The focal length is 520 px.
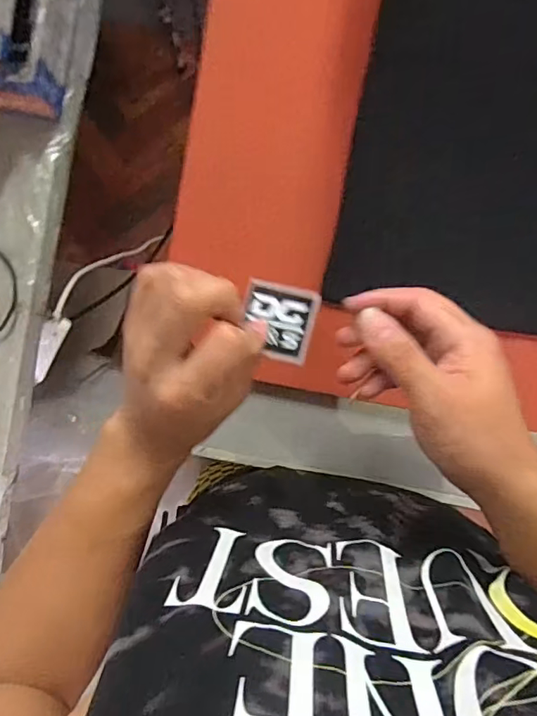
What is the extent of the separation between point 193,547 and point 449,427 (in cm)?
16.0

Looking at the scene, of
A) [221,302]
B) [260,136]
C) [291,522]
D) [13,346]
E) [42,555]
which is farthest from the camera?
[13,346]

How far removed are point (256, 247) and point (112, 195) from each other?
1.160m

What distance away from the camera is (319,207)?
0.468 meters

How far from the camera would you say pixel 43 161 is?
0.601 m

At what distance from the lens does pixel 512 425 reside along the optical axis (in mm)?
282

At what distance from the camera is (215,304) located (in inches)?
10.66

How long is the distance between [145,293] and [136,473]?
0.112 m

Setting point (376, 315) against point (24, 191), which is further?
point (24, 191)

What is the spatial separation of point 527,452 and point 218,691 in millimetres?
199

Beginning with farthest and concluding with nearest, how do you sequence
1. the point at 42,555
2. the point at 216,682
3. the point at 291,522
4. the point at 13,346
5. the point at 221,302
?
the point at 13,346, the point at 291,522, the point at 42,555, the point at 221,302, the point at 216,682

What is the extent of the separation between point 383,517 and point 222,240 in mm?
265

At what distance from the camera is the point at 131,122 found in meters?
1.442

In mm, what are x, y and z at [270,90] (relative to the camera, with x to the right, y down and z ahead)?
(-1, -217, 470)

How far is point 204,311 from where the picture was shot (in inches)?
10.53

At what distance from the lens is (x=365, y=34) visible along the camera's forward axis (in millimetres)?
468

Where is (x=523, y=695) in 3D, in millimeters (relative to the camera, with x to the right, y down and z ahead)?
(100, 133, 196)

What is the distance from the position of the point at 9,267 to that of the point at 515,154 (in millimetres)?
555

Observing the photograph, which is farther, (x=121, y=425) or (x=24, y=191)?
(x=24, y=191)

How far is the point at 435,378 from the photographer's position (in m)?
0.271

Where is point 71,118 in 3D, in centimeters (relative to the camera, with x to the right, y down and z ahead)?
(-22.6, -26.5, 62.1)

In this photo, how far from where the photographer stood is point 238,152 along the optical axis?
46.9cm

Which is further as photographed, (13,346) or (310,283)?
(13,346)
